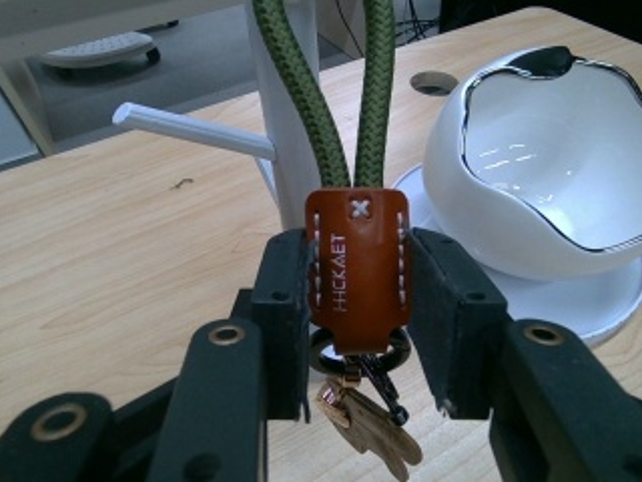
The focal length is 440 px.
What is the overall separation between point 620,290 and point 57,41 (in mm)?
1389

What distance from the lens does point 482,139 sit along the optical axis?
0.942 feet

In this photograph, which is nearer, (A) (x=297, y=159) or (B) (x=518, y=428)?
(B) (x=518, y=428)

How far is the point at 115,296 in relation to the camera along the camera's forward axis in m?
0.277

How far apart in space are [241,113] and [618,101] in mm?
300

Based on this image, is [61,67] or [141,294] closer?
[141,294]

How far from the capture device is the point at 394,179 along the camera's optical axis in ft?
1.136

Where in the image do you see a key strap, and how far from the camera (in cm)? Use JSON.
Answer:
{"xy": [356, 258], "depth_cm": 9.7}

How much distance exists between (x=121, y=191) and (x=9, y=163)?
1.243m

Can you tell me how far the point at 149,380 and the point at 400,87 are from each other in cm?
35.3

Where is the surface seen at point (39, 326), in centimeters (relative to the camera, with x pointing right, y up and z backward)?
(-17.3, -5.2, -26.3)

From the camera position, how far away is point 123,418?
0.065 m

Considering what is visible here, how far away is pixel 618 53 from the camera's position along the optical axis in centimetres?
47.6

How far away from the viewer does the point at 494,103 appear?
10.71 inches

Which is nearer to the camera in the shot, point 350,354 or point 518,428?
point 518,428

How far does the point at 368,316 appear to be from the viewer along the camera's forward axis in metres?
0.097

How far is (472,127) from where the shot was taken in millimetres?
282

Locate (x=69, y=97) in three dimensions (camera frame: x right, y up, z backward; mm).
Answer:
(-962, 548, -1640)
